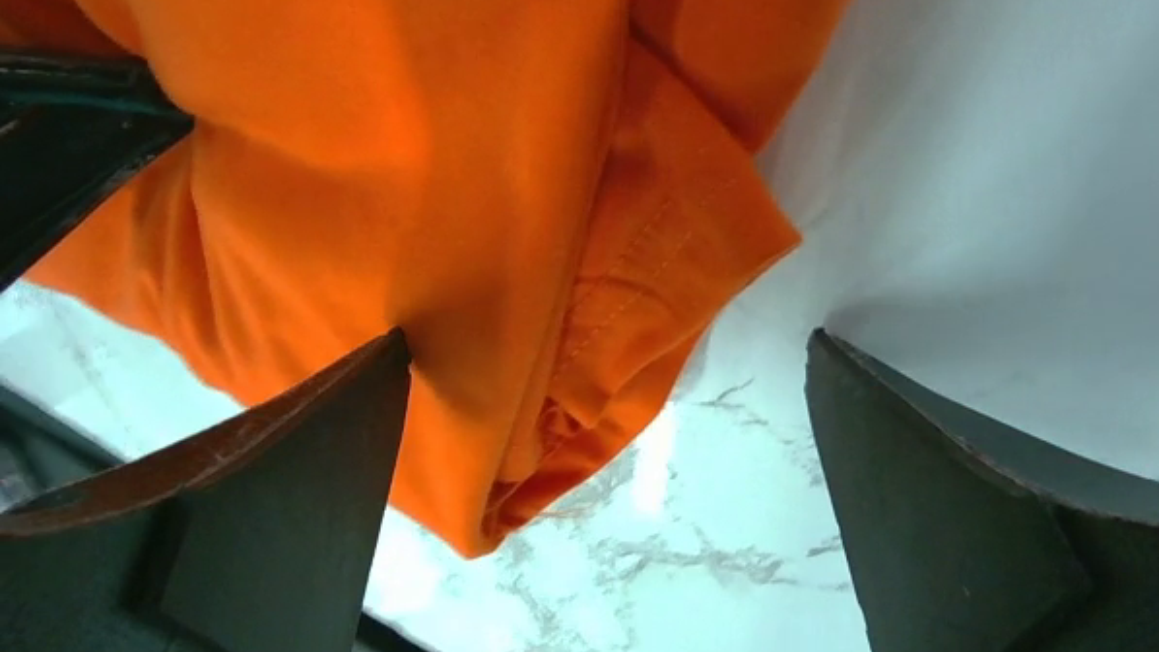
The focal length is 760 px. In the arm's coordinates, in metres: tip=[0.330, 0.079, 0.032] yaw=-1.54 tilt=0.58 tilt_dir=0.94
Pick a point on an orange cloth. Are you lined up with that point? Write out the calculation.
Orange cloth: at (486, 32)
Where the gripper would land: (607, 354)
Error right in the picture ≈ -0.015 m
Error up in the picture ≈ 0.063 m
Picture right, in the arm's axes = (cos(yaw), sin(yaw)) = (cos(-1.54), sin(-1.54)) = (0.031, -1.000)
Picture up, in the arm's axes = (-sin(yaw), cos(yaw)) = (1.000, 0.031)
Move = error right · picture right + error up · picture up = -0.015 · (0.031, -1.000) + 0.063 · (1.000, 0.031) = (0.063, 0.017) m
Target = tip + move = (0.330, 0.079) + (0.063, 0.017) = (0.393, 0.096) m
Length of the move = √(0.063² + 0.017²) = 0.065 m
Lined up (within 0.02 m)? 0.065 ≥ 0.02, so no
